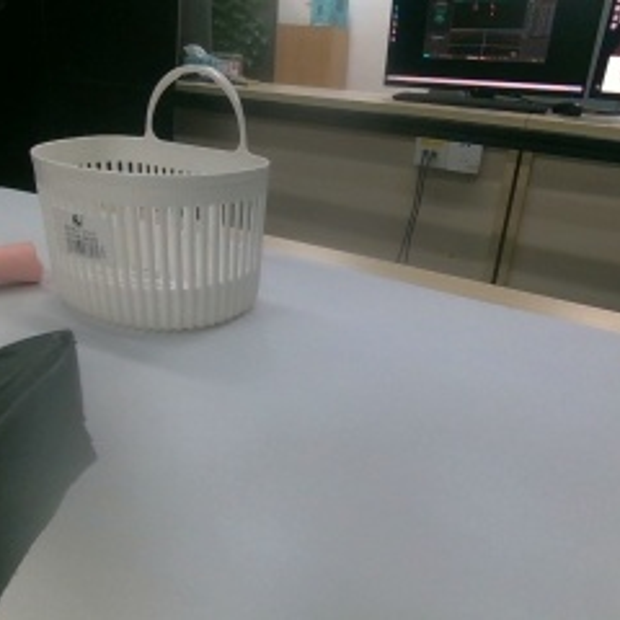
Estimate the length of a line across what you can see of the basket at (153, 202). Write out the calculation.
Real size ~ 14.0 cm
Opposite edges: (44, 220), (266, 184)
Apparent size = sqrt((266 - 44)**2 + (220 - 184)**2) = 225 px
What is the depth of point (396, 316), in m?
0.400
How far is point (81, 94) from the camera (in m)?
1.395
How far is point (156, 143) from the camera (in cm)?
41.9
